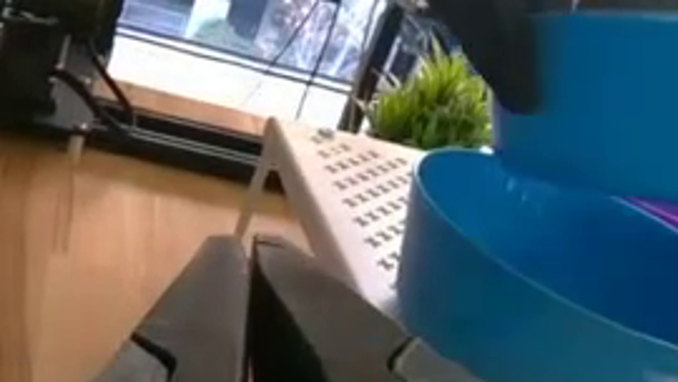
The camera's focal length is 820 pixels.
The spot at (21, 270) has a depth from the camera of 48.2 centimetres.
The spot at (56, 179) lies at a distance from the spot at (365, 189) of about 31.4 centimetres.
The spot at (365, 189) has a depth from the camera of 37.8 centimetres.
The spot at (495, 292) lies at roughly 25.4 centimetres from the camera.
